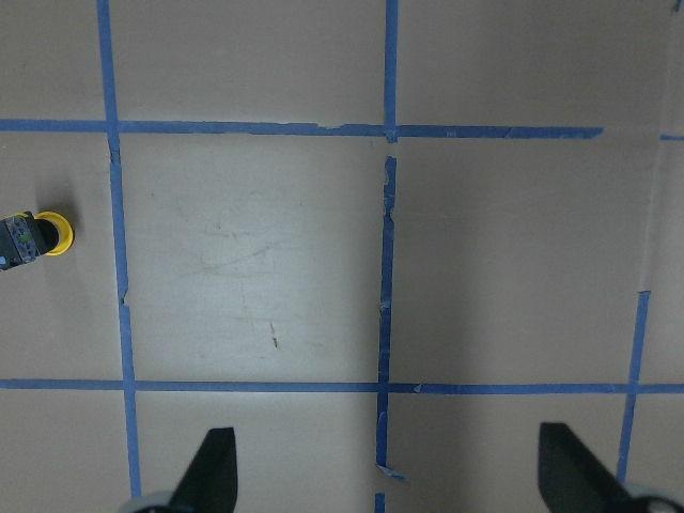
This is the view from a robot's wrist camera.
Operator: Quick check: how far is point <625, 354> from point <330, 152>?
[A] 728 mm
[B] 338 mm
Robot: B
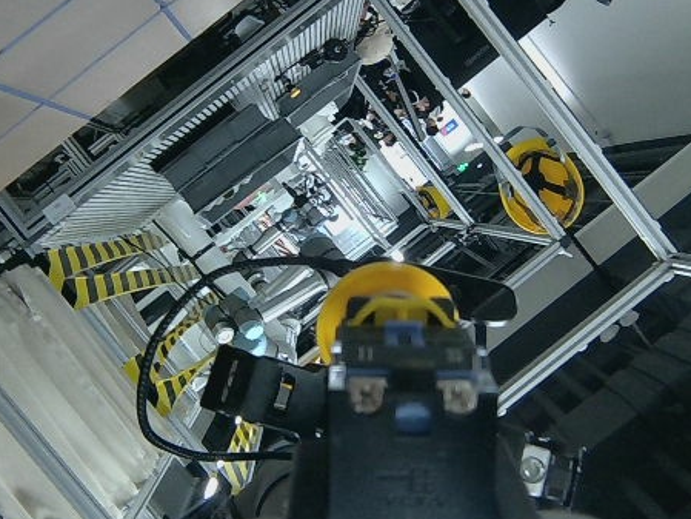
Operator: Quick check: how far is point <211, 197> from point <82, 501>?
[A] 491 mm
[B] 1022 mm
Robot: B
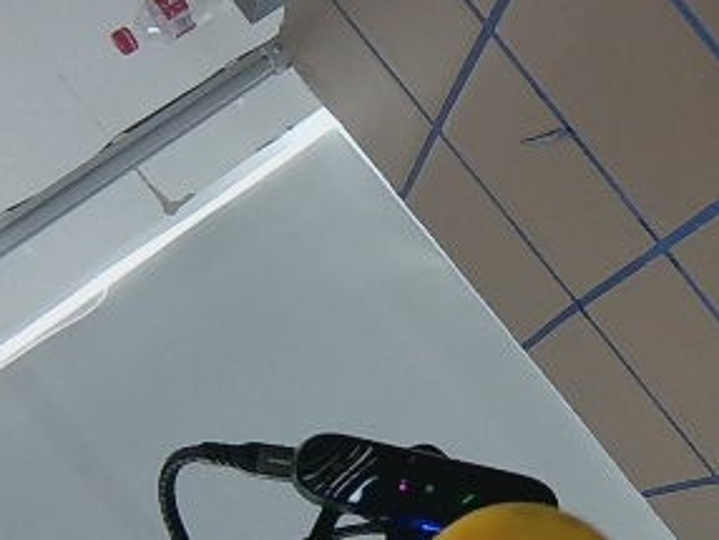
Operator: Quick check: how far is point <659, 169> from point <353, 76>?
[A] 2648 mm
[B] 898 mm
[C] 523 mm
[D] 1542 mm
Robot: C
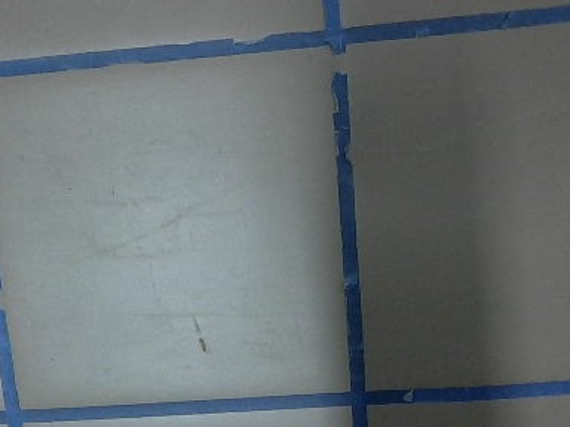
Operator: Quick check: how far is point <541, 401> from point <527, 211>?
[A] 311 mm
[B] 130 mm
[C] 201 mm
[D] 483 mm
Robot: B
